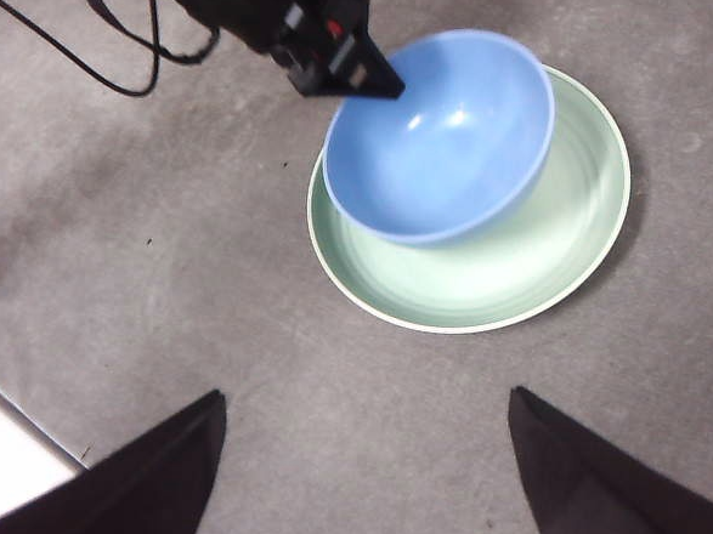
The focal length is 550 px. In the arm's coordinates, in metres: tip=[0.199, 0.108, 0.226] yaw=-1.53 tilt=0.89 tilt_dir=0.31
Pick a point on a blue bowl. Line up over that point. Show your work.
Blue bowl: pixel (423, 166)
Going straight down, the gripper lands at: (482, 497)
Error right in the picture ≈ -0.018 m
Error up in the picture ≈ 0.204 m
Picture right, in the arm's axes = (cos(yaw), sin(yaw)) = (cos(-1.53), sin(-1.53)) = (0.041, -0.999)
Picture up, in the arm's axes = (-sin(yaw), cos(yaw)) = (0.999, 0.041)
Move = error right × picture right + error up × picture up = -0.018 × (0.041, -0.999) + 0.204 × (0.999, 0.041) = (0.203, 0.026) m
Goal = tip + move = (0.199, 0.108) + (0.203, 0.026) = (0.402, 0.134) m
Length of the move = √(0.203² + 0.026²) = 0.205 m
Lined up before the move (within 0.02 m)? 0.205 ≥ 0.02, so no
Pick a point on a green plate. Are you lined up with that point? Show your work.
Green plate: pixel (496, 279)
Going straight down, the gripper lands at: (482, 497)
Error right in the picture ≈ 0.021 m
Error up in the picture ≈ 0.122 m
Picture right, in the arm's axes = (cos(yaw), sin(yaw)) = (cos(-1.53), sin(-1.53)) = (0.041, -0.999)
Picture up, in the arm's axes = (-sin(yaw), cos(yaw)) = (0.999, 0.041)
Move = error right × picture right + error up × picture up = 0.021 × (0.041, -0.999) + 0.122 × (0.999, 0.041) = (0.123, -0.016) m
Goal = tip + move = (0.199, 0.108) + (0.123, -0.016) = (0.322, 0.092) m
Length of the move = √(0.123² + (-0.016)²) = 0.124 m
Lined up (within 0.02 m)? 0.124 ≥ 0.02, so no
